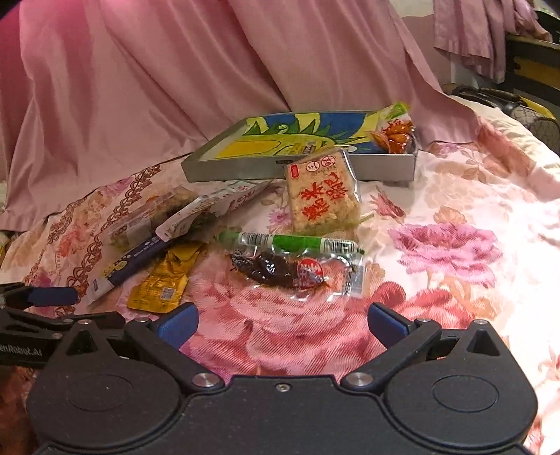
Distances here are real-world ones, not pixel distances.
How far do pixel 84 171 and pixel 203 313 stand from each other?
1.953ft

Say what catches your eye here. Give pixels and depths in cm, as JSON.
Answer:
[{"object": "gold pouch", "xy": [162, 281], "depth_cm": 23.5}, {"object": "orange snack bag", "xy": [393, 134], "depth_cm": 32.6}, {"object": "rice cracker pack", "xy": [320, 193], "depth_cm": 26.4}, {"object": "green sausage stick", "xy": [290, 241], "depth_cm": 24.0}, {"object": "grey tray", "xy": [238, 166], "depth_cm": 35.9}]

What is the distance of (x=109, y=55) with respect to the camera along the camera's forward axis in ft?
1.43

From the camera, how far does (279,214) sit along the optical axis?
29.4 centimetres

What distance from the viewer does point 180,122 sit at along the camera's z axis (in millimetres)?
554

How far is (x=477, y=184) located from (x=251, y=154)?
0.37 m

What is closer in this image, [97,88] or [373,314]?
[373,314]

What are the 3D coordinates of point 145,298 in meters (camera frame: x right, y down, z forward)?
(-0.133, 0.055, 0.223)

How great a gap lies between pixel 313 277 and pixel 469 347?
0.503ft

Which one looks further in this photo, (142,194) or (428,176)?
(142,194)

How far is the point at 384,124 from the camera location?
0.35 metres

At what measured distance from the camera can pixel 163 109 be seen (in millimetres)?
541

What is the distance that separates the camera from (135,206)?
0.38 metres

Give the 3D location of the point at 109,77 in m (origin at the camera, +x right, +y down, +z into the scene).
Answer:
(-0.455, -0.428, 0.466)

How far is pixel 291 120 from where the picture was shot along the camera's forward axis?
52.5cm

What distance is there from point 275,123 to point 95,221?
0.42m

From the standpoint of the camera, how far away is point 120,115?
52.4cm

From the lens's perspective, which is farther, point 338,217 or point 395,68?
point 395,68
